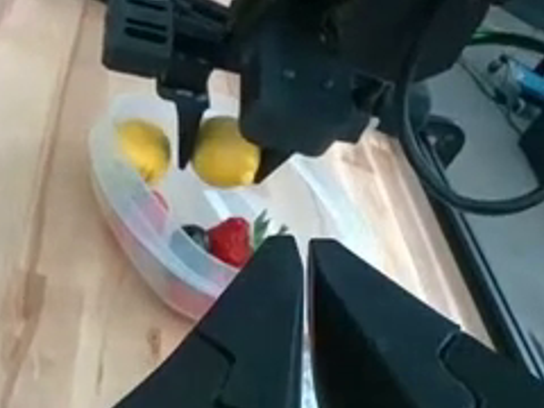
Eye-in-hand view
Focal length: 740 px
Is the lemon at (225, 155) more than 3 inches wide, edge to edge? True or false?
false
What's the z-distance of the lemon at (225, 155) from the camera? Reply in plain English.
It's 17.1 inches away.
